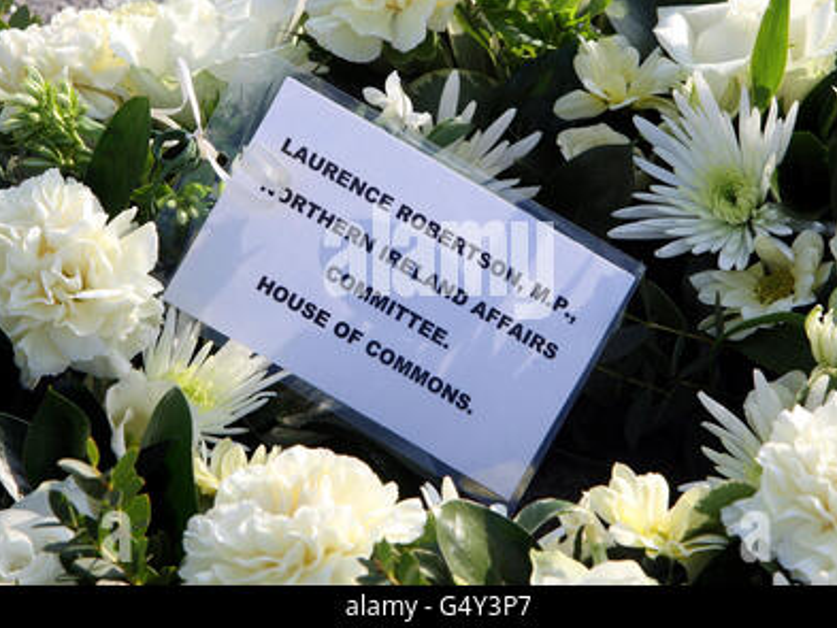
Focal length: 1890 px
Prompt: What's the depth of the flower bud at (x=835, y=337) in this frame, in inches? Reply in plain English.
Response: The camera depth at the flower bud at (x=835, y=337) is 21.8 in.

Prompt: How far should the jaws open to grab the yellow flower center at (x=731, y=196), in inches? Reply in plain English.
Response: The breadth of the yellow flower center at (x=731, y=196) is about 0.7 in.

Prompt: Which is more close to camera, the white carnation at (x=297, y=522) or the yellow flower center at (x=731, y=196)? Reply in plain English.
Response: Of the white carnation at (x=297, y=522) and the yellow flower center at (x=731, y=196), the shallower in depth is the white carnation.

